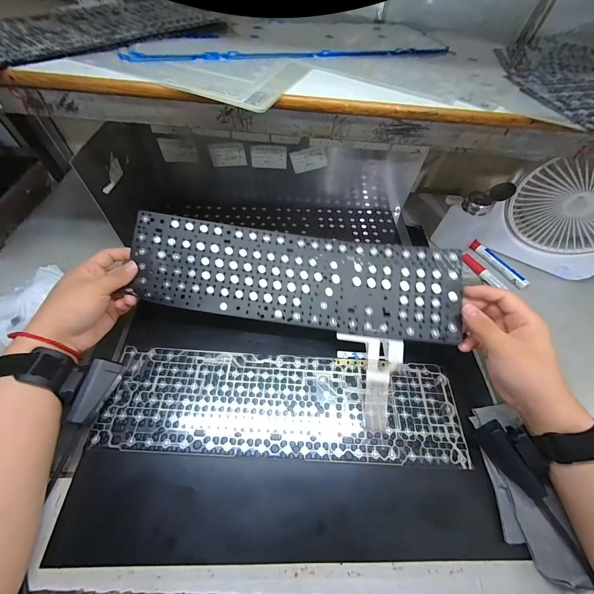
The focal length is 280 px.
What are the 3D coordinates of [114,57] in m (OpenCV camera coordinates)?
(-0.179, -0.235, 0.272)

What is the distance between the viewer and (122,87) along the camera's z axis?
248 millimetres

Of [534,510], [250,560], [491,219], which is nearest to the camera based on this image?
[250,560]

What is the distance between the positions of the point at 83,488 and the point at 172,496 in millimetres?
91

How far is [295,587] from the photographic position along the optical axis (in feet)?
0.817

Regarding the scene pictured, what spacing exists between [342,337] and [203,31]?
40.0 cm

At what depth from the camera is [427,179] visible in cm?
64.1

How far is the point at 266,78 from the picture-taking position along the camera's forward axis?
0.267 m

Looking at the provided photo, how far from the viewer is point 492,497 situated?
0.294 meters

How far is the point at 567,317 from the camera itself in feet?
1.465

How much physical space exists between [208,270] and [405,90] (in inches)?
11.66

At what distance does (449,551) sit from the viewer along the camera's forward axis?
0.268 metres

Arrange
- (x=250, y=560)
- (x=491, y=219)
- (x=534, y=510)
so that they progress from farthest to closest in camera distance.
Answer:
(x=491, y=219) → (x=534, y=510) → (x=250, y=560)

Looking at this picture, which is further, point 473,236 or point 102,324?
point 473,236

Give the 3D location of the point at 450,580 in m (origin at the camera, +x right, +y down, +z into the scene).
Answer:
(0.143, 0.264, 0.259)

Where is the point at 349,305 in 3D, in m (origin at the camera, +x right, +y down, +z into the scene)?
(0.068, 0.011, 0.362)

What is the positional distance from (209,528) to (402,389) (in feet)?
0.850

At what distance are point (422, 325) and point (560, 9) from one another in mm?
506

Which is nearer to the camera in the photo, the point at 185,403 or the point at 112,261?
the point at 185,403

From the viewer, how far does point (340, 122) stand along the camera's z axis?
0.883 feet

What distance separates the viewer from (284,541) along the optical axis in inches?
10.48

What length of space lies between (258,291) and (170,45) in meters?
0.282
